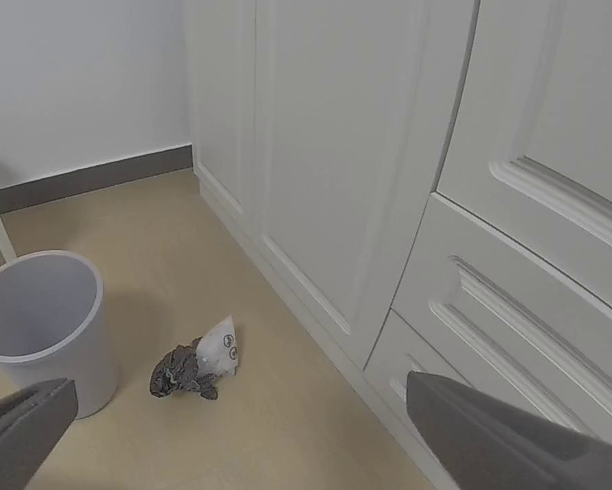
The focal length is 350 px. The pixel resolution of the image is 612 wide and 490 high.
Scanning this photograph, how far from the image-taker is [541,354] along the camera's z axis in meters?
0.313

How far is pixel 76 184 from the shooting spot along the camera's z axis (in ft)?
3.366

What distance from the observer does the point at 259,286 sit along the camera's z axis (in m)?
0.852

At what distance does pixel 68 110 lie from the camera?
0.882 m

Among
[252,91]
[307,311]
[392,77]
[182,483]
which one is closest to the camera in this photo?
[392,77]

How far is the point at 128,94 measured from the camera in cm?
97.1

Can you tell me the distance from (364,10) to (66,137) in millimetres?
1005

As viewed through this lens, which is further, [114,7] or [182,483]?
[114,7]

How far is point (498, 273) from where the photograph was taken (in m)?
0.332

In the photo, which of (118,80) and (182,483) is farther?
(118,80)

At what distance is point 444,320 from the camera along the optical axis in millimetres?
411

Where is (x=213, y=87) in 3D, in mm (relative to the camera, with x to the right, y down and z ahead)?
(-208, -369, 760)

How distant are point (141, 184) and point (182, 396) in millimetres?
821

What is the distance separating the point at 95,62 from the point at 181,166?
0.496m

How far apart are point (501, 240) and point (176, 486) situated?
1.839 feet

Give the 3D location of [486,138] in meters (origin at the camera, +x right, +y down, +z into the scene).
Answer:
(0.168, -0.093, 0.306)

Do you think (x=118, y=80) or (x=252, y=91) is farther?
(x=118, y=80)

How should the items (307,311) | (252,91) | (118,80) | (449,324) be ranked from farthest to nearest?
(118,80), (307,311), (252,91), (449,324)

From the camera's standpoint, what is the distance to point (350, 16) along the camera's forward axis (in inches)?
14.88

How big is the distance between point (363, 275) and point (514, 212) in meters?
0.255

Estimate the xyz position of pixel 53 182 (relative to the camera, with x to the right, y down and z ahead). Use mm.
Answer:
(-833, -194, 971)

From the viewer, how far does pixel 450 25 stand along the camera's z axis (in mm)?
288

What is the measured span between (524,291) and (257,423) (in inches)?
18.88
